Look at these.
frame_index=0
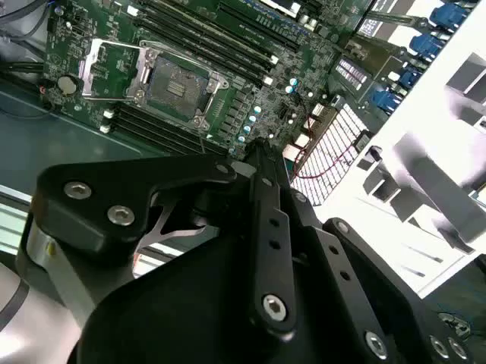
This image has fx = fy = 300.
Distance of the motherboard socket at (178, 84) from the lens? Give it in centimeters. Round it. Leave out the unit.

33

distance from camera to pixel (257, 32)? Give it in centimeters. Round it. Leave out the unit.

30

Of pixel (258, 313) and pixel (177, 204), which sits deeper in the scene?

pixel (177, 204)

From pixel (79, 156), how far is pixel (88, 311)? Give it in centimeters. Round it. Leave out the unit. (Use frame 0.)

30

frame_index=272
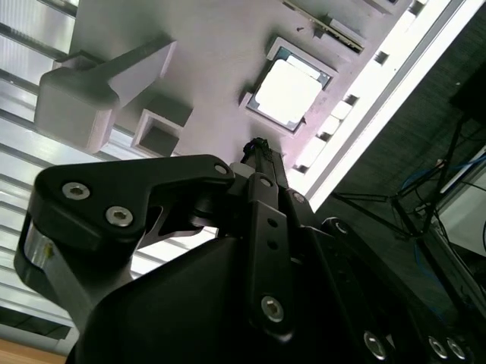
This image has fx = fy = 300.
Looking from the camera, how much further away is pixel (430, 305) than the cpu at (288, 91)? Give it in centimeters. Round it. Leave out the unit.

146

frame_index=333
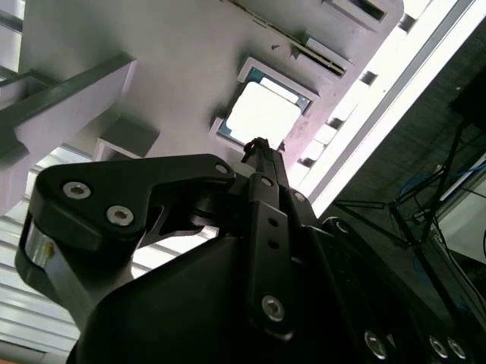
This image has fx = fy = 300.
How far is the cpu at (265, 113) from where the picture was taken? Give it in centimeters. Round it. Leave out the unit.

21

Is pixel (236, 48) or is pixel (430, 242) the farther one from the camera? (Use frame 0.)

pixel (430, 242)

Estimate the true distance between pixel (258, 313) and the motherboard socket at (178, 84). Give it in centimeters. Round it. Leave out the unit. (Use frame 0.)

31

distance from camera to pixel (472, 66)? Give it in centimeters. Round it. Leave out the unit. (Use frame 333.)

98

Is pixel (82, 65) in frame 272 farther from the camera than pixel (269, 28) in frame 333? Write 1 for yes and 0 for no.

1

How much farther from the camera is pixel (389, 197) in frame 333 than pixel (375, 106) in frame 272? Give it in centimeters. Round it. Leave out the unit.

101

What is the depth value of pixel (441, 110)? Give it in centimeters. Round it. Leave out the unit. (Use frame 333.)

107

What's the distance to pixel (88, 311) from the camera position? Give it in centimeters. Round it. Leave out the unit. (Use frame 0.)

7

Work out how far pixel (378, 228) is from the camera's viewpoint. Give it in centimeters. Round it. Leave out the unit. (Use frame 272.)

140

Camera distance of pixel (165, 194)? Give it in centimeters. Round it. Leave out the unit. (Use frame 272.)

10

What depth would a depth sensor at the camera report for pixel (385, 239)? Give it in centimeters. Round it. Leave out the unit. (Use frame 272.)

144

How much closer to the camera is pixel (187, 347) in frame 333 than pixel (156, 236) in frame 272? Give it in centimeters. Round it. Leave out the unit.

4

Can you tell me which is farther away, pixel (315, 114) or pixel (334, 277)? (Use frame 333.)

pixel (315, 114)

